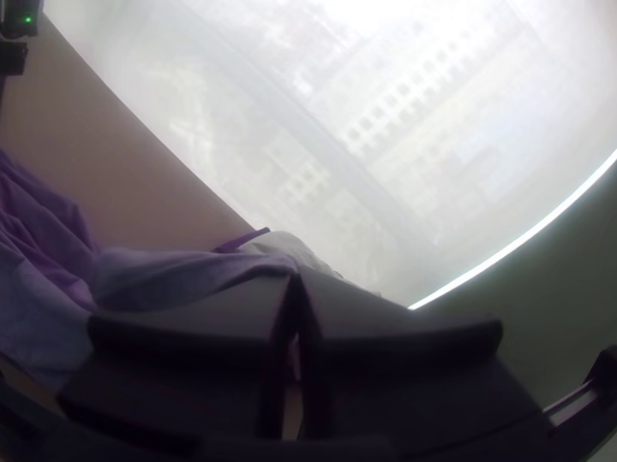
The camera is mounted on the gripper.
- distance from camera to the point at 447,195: 66.9 centimetres
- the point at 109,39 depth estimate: 59.4 centimetres
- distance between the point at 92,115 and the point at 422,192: 77.5 centimetres
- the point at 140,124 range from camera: 54.6 centimetres
